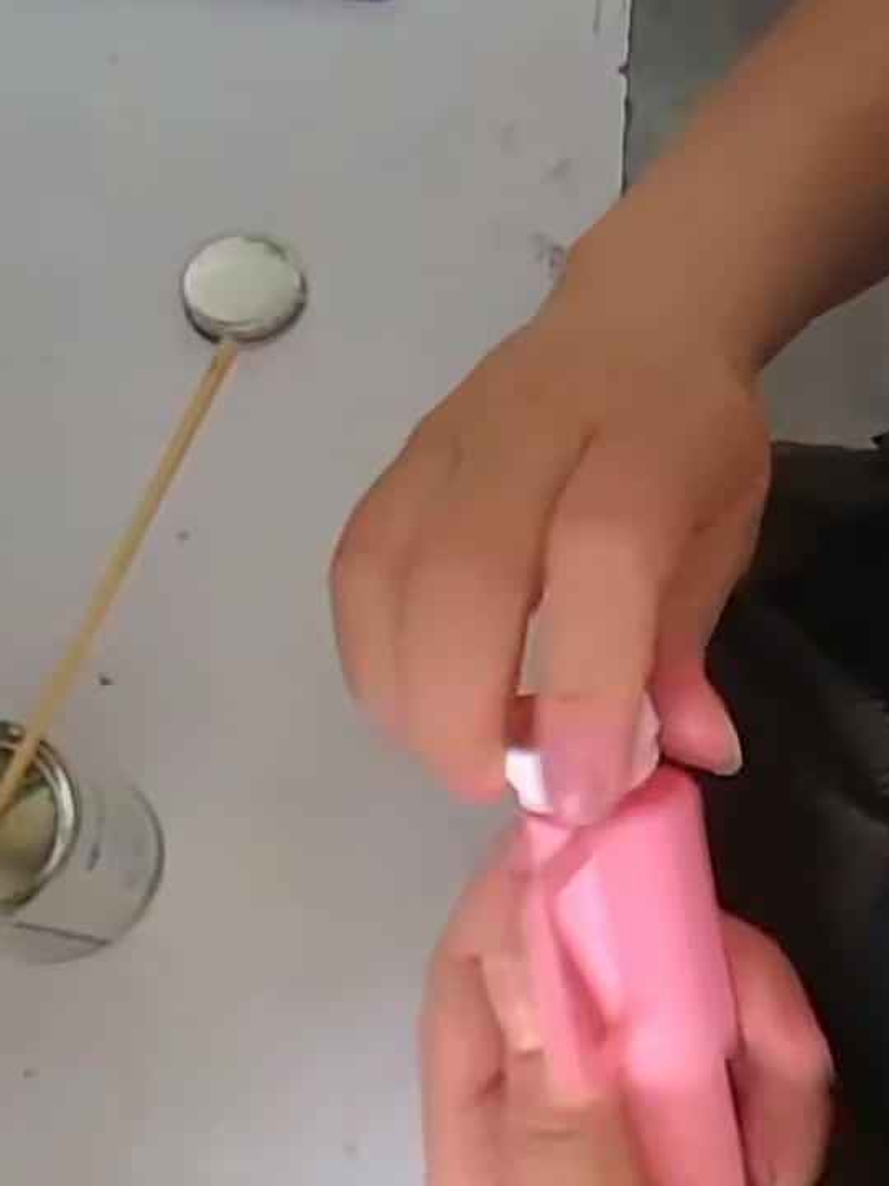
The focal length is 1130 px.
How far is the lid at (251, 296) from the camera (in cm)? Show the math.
Edge pixels: (180, 289), (307, 289)
True size ≈ 4.3 cm
Size in the image = 307 - 180 = 127 px
Distance = focal length · true size / size in the image = 1130 · 4.3 / 127 = 38.3 cm
